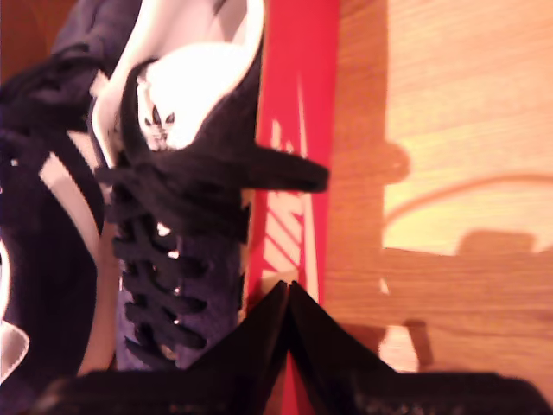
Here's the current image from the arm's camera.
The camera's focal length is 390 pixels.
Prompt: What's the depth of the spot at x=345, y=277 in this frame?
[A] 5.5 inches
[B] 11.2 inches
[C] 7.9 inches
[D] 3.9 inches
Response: [C]

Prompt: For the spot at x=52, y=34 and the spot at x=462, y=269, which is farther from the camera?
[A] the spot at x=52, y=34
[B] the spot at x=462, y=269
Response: [A]

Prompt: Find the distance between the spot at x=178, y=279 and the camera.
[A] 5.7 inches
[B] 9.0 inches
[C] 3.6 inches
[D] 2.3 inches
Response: [A]

